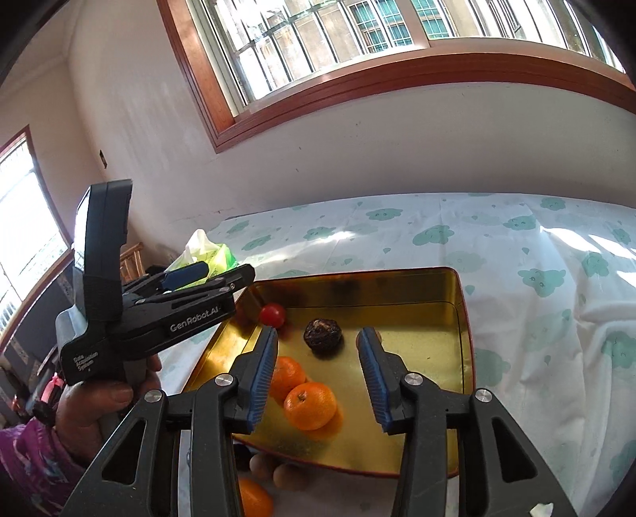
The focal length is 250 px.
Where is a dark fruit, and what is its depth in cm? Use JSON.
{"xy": [322, 333], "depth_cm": 23.1}
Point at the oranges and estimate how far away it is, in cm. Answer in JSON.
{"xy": [309, 405], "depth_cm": 16.4}
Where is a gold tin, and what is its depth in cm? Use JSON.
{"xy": [463, 314], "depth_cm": 16.8}
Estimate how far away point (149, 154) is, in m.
1.048
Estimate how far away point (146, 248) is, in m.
2.152
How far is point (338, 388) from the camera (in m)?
0.201
